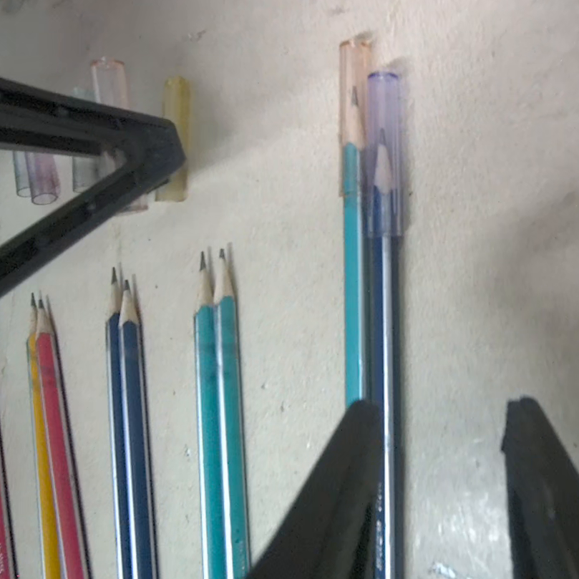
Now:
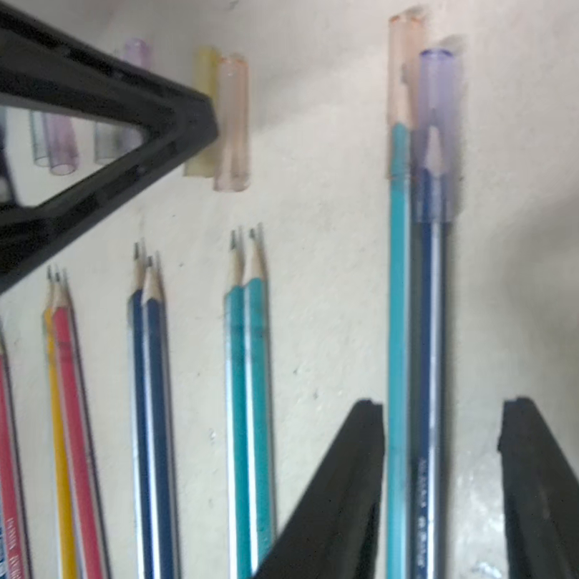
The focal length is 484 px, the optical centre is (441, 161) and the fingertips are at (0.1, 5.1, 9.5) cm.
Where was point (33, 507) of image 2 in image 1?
[20, 531]
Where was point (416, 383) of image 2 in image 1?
[372, 392]
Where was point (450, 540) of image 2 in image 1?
[408, 543]
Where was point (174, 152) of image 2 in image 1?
[132, 183]
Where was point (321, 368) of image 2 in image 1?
[287, 382]
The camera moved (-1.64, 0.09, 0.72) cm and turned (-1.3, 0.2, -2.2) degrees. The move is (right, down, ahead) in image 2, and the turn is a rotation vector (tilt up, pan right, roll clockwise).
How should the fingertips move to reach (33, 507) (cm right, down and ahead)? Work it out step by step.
Same point in image 1: (20, 531)
Lens distortion: small
Corrected for the turn = (20, 531) rotated by (1.3, -0.2, 2.2) degrees = (10, 499)
Parallax in x = 10 − 33 = -23 px
Pixels from centre = 10 − 441 = -431 px
Depth = (focal length × move right − pixels from centre × move ahead) ÷ parallax = (484 × (-1.64) − (-431) × 0.72) ÷ (-23) = (-793.76 − (-310.32)) ÷ (-23) = -483.44 ÷ (-23) = 21.0 cm
Right of the camera ≈ -17.8 cm
Down from the camera ≈ 14.0 cm
Offset = (right, down, depth) − fingertips = (-17.8, 14.0, 21.0) − (0.1, 5.1, 9.5) = (-17.9, 8.9, 11.5) cm
Between the fingers? no
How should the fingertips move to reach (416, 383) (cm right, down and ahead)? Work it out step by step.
Same point in image 1: (372, 392)
Lens distortion: small
Corrected for the turn = (372, 392) rotated by (1.3, -0.2, 2.2) degrees = (362, 376)
Parallax in x = 362 − 416 = -54 px
Pixels from centre = 362 − 441 = -79 px
Depth = (focal length × move right − pixels from centre × move ahead) ÷ parallax = (484 × (-1.64) − (-79) × 0.72) ÷ (-54) = (-793.76 − (-56.88)) ÷ (-54) = -736.88 ÷ (-54) = 13.6 cm
Right of the camera ≈ -0.7 cm
Down from the camera ≈ 5.8 cm
Offset = (right, down, depth) − fingertips = (-0.7, 5.8, 13.6) − (0.1, 5.1, 9.5) = (-0.8, 0.7, 4.1) cm
Between the fingers? no
